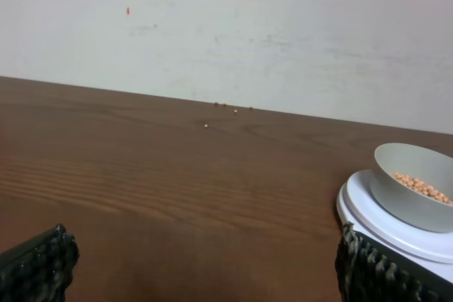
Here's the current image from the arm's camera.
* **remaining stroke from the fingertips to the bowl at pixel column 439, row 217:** 14.1cm
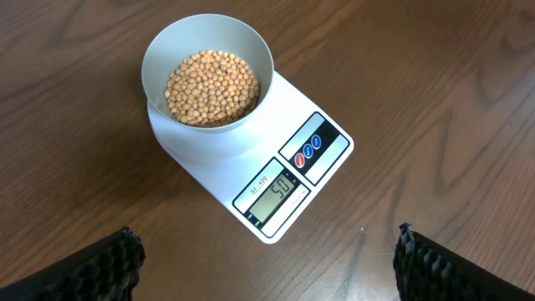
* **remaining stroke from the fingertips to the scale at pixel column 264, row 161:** 18.6cm
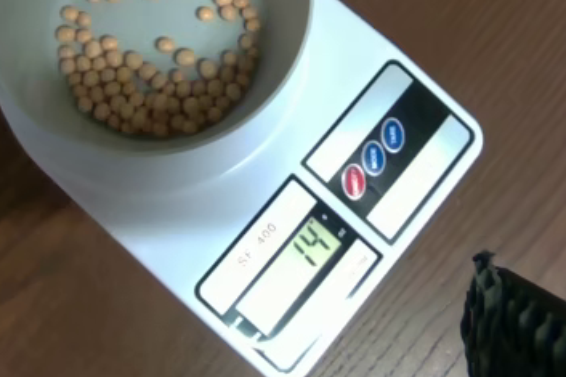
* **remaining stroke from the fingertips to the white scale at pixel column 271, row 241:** 11.0cm
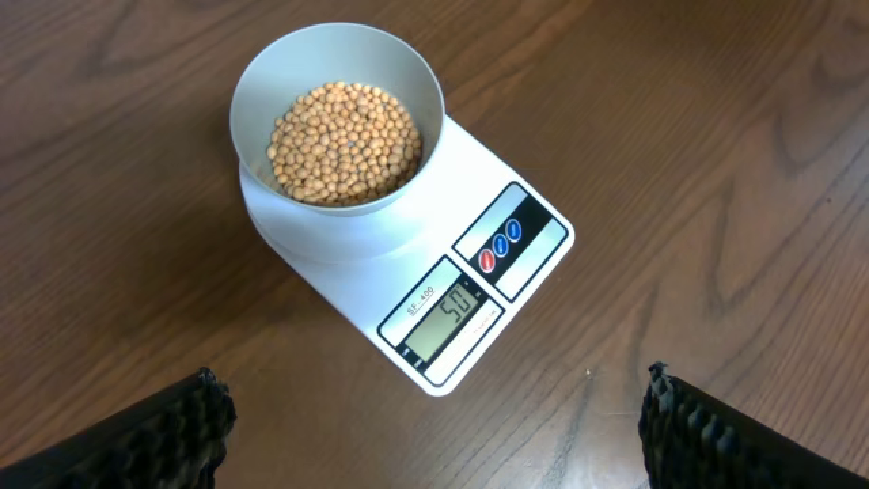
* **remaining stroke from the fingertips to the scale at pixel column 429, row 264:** 18.5cm
